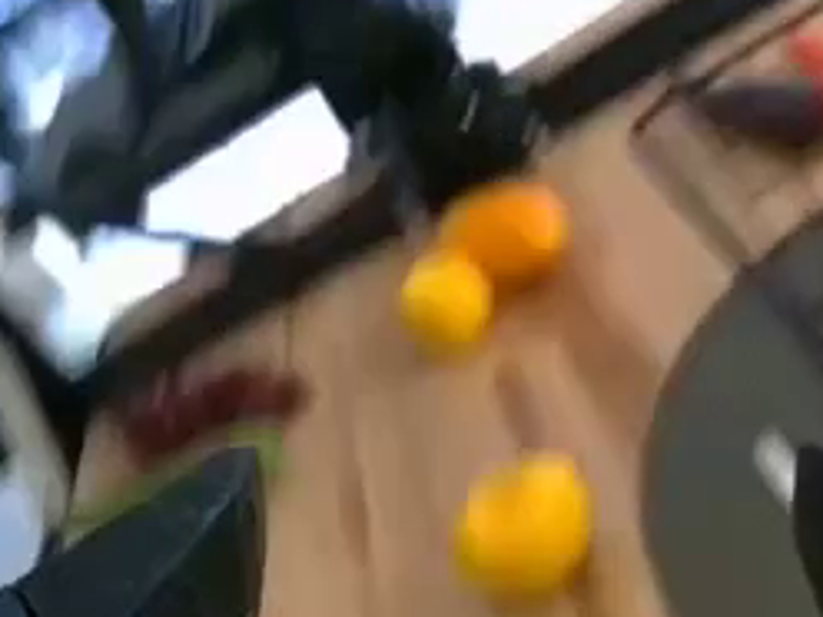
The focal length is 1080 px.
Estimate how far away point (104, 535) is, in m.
0.08
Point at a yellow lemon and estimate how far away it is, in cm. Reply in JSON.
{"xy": [449, 300], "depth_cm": 63.2}
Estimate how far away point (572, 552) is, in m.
0.46
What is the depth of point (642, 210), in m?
0.66
